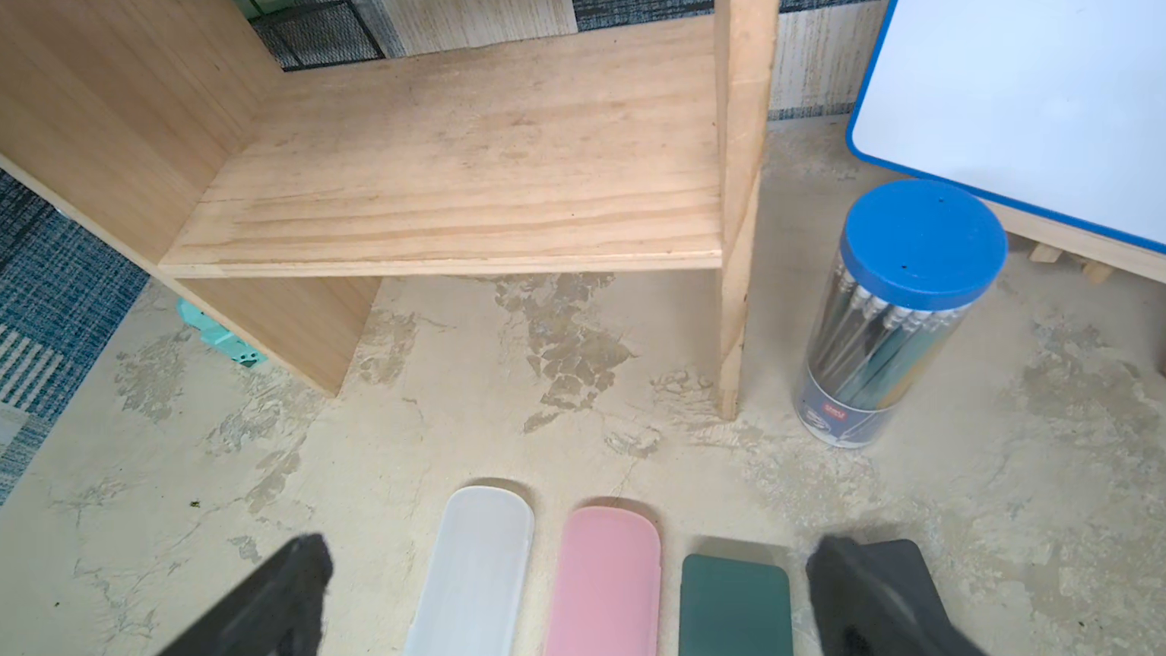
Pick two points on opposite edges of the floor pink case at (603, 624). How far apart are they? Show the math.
Real size ~ 7.7 cm
Opposite edges: (550, 621), (657, 628)
Apparent size = sqrt((657 - 550)**2 + (628 - 621)**2) = 107 px
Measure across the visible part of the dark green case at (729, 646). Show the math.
Real size ~ 7.1 cm
Opposite edges: (679, 646), (792, 646)
Apparent size = 792 - 679 = 113 px
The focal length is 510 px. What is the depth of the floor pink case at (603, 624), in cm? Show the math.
Depth = focal length * real size / apparent size = 510 * 7.7 / 107 = 36.7 cm
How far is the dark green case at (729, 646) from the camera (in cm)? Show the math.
Depth = focal length * real size / apparent size = 510 * 7.1 / 113 = 32.0 cm
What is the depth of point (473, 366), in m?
0.508
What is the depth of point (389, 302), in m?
0.580
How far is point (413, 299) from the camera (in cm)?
57.4
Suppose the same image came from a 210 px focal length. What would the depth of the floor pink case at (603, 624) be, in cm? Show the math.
Depth = focal length * real size / apparent size = 210 * 7.7 / 107 = 15.1 cm
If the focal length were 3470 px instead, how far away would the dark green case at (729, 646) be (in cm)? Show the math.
Depth = focal length * real size / apparent size = 3470 * 7.1 / 113 = 218.0 cm
